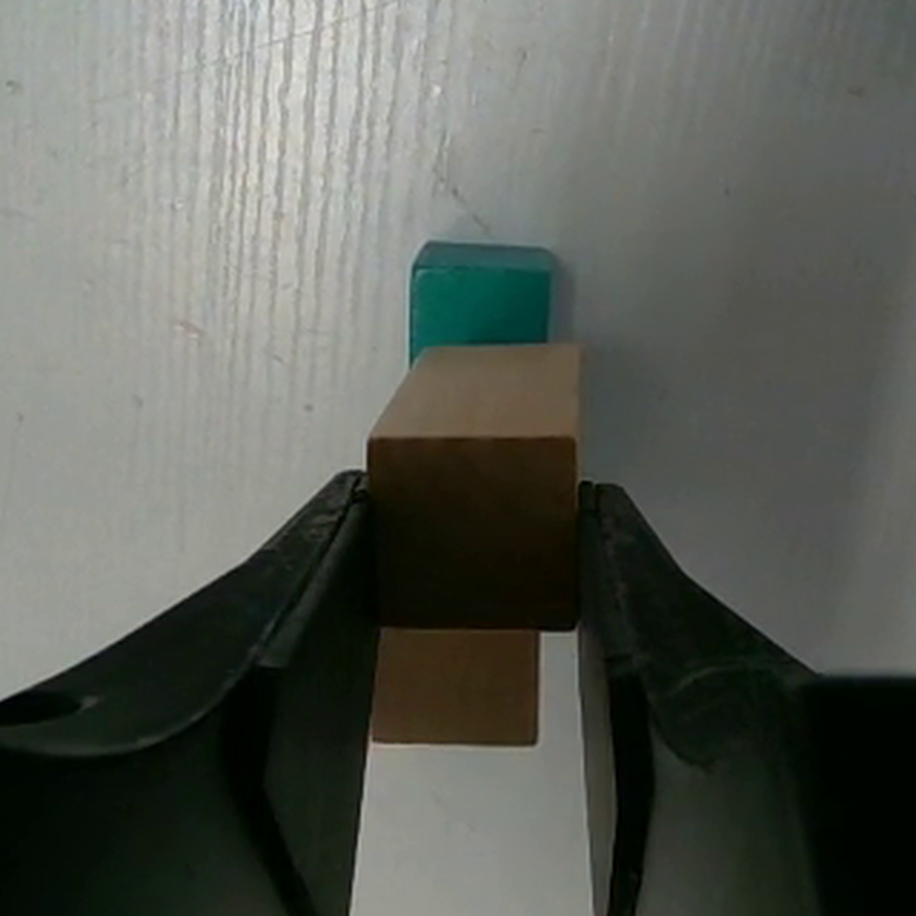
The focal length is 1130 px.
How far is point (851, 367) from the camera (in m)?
0.225
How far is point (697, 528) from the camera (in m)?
0.235
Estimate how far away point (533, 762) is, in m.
0.251
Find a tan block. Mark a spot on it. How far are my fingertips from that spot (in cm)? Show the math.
Where the fingertips would meet: pixel (482, 506), depth: about 14.9 cm
Tan block: pixel (470, 453), depth: about 13.0 cm
Forward = object depth - fingertip depth = 13.0 - 14.9 = -1.9 cm
Right of the fingertips: about -0.1 cm
Down from the fingertips: about -0.8 cm
Straight-line distance = sqrt(forward^2 + right^2 + down^2) = sqrt((-1.9)^2 + (-0.1)^2 + (-0.8)^2) = 2.1 cm
